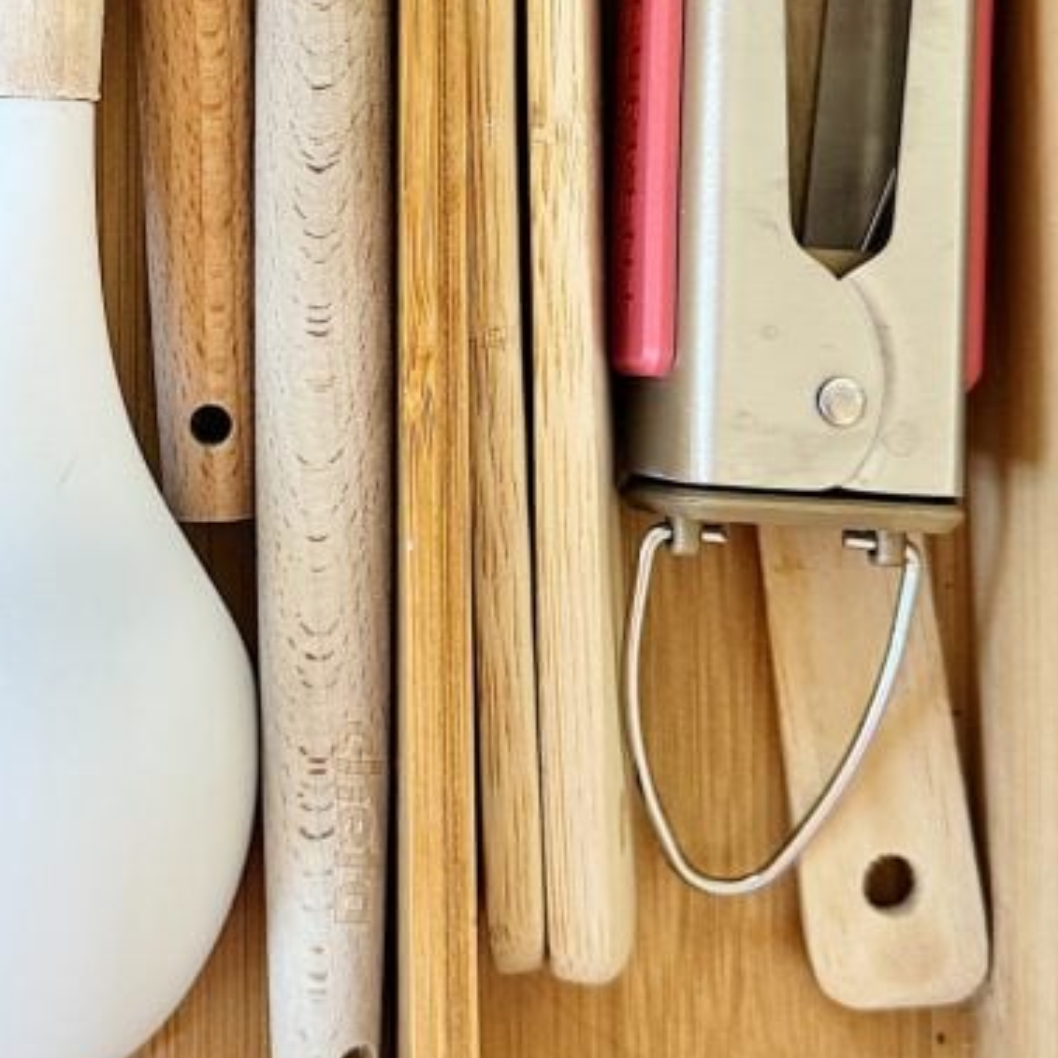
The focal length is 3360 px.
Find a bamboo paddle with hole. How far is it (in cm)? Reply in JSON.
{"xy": [809, 576], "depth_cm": 45.7}
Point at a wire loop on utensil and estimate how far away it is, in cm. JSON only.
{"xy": [843, 761], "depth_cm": 44.6}
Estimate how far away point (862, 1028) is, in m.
0.462
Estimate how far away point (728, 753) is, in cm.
46.2
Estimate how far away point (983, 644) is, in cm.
45.7
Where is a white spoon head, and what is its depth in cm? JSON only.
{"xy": [1, 717], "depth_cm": 41.8}
